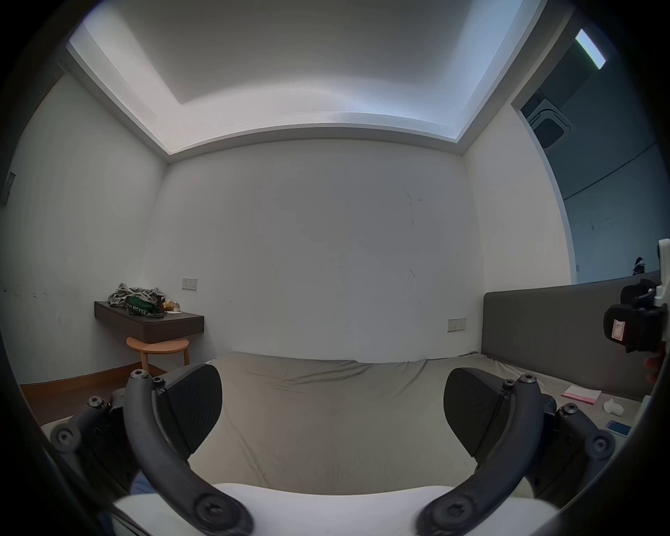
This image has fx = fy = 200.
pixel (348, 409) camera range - 0.687 metres
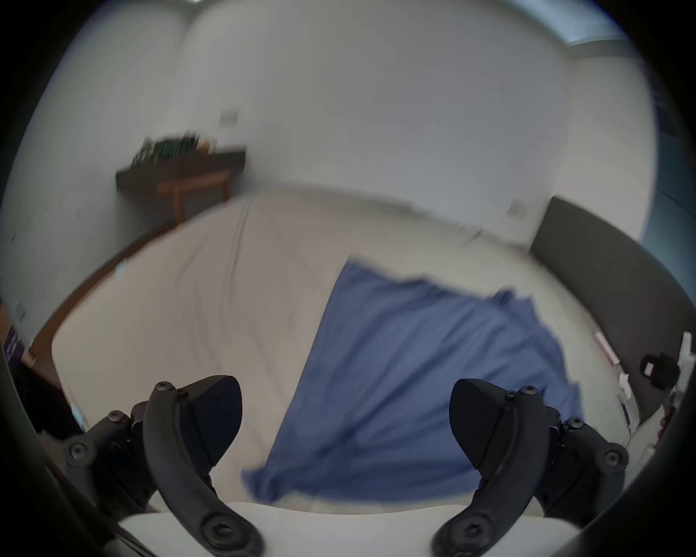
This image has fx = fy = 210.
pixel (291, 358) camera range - 0.307 metres
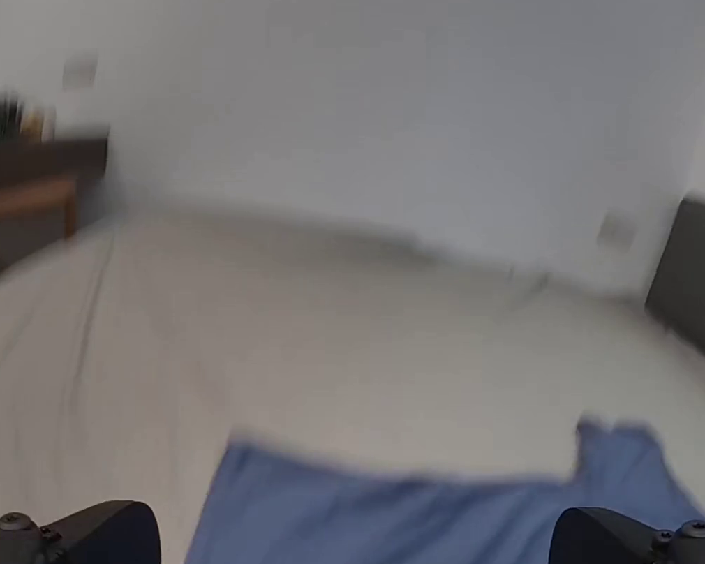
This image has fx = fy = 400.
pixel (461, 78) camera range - 1.194 metres
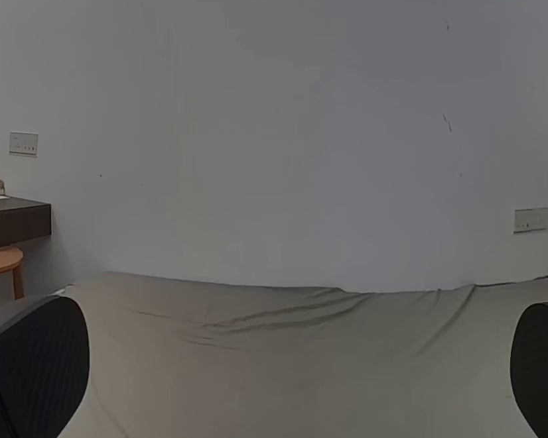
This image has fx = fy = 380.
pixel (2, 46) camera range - 1.396 metres
